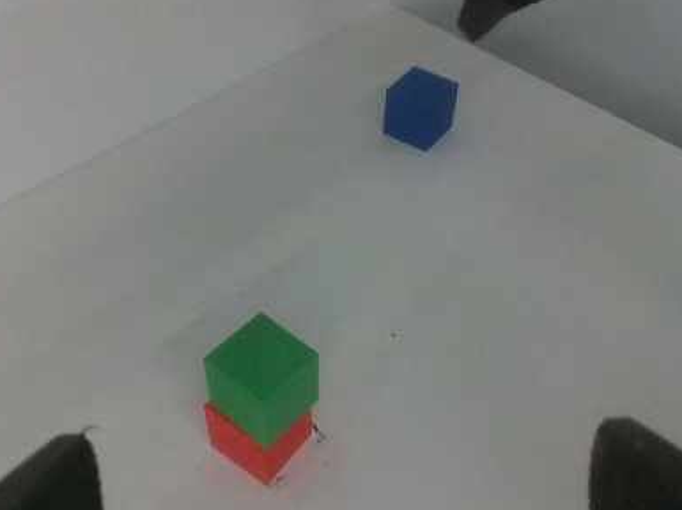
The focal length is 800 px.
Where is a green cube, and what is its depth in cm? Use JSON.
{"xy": [261, 367], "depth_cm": 46.9}
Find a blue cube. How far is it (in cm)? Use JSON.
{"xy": [422, 92], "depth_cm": 73.5}
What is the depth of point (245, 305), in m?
0.633
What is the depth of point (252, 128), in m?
0.774
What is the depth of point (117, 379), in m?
0.592
